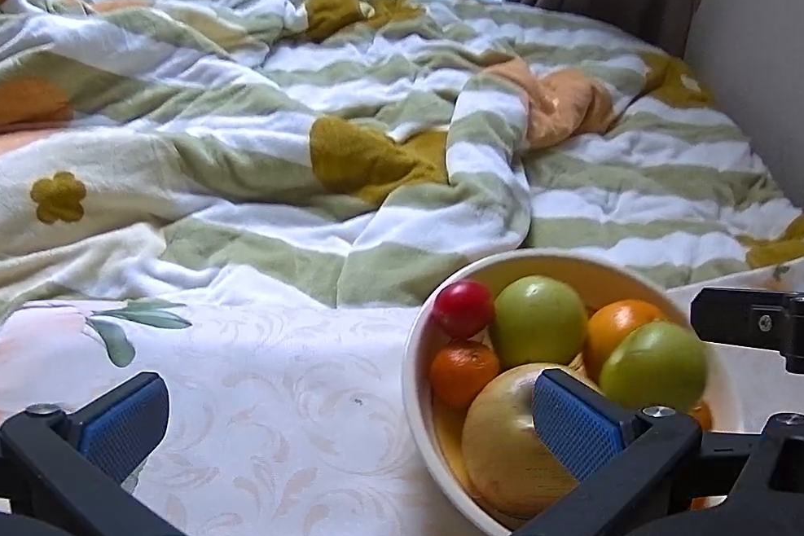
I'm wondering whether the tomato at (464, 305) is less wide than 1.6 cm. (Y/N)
N
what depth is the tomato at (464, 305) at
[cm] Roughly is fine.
approx. 30 cm
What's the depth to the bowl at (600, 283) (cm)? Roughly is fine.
approx. 35 cm
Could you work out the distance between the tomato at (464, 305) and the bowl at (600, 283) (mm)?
approx. 106 mm
